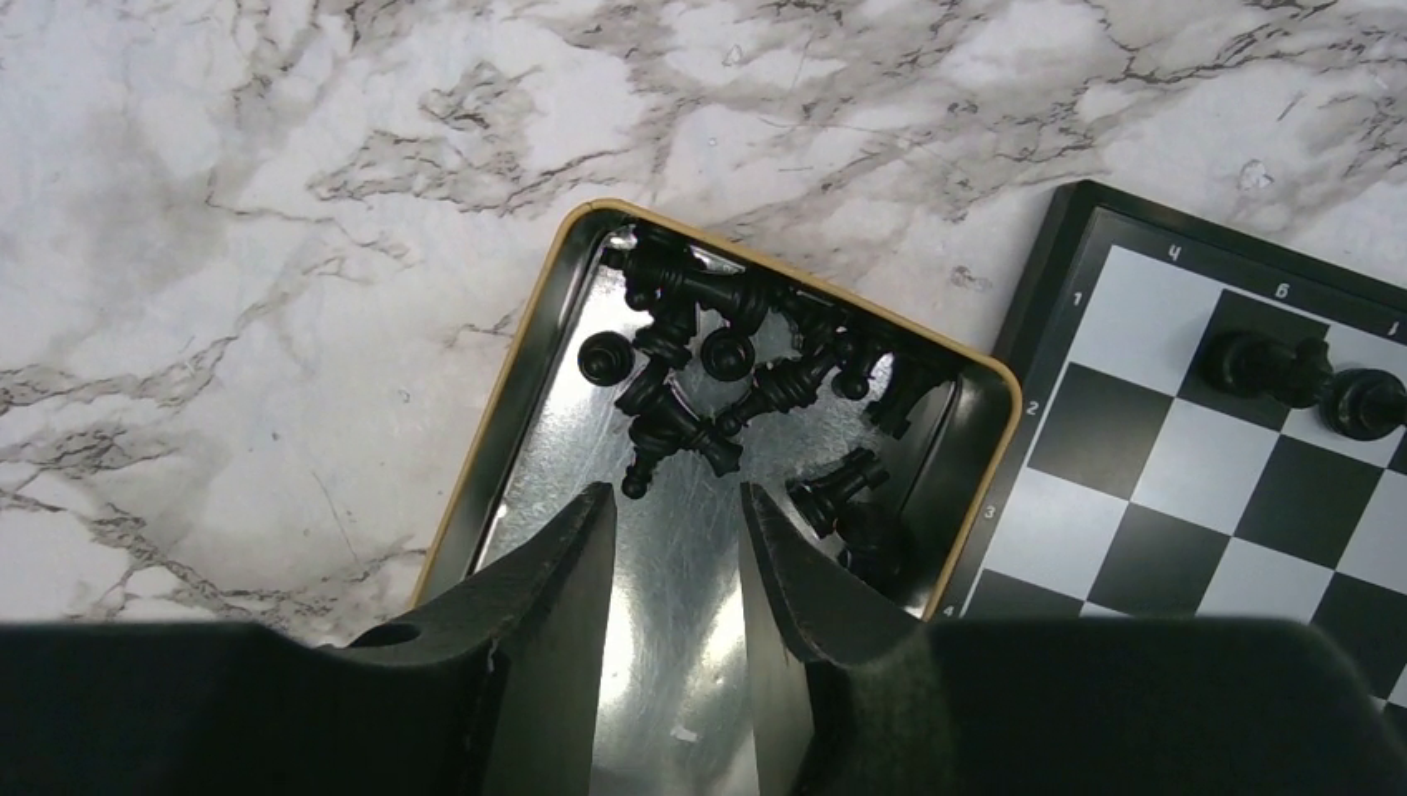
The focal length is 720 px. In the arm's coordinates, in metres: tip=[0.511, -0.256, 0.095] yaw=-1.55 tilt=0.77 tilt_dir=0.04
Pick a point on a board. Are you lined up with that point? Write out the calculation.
Board: at (1185, 501)
Where the gripper would land, going straight down: (686, 452)
Error right in the image ≈ 0.142 m
Error up in the image ≈ -0.013 m
Image right, in the arm's axes = (cos(yaw), sin(yaw)) = (cos(-1.55), sin(-1.55)) = (0.021, -1.000)
Image up, in the arm's axes = (-sin(yaw), cos(yaw)) = (1.000, 0.021)
Move = error right × image right + error up × image up = 0.142 × (0.021, -1.000) + (-0.013) × (1.000, 0.021) = (-0.010, -0.142) m
Goal = tip + move = (0.511, -0.256) + (-0.010, -0.142) = (0.501, -0.398) m
Distance to move = √((-0.010)² + (-0.142)²) = 0.142 m
Lined up (within 0.02 m)? 0.142 ≥ 0.02, so no
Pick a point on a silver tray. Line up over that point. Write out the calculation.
Silver tray: at (550, 446)
Where the gripper would land, going straight down: (686, 452)
Error right in the image ≈ -0.042 m
Error up in the image ≈ 0.000 m
Image right, in the arm's axes = (cos(yaw), sin(yaw)) = (cos(-1.55), sin(-1.55)) = (0.021, -1.000)
Image up, in the arm's axes = (-sin(yaw), cos(yaw)) = (1.000, 0.021)
Move = error right × image right + error up × image up = -0.042 × (0.021, -1.000) + 0.000 × (1.000, 0.021) = (-0.001, 0.042) m
Goal = tip + move = (0.511, -0.256) + (-0.001, 0.042) = (0.510, -0.214) m
Distance to move = √((-0.001)² + 0.042²) = 0.042 m
Lined up to begin with (within 0.02 m)? 0.042 ≥ 0.02, so no
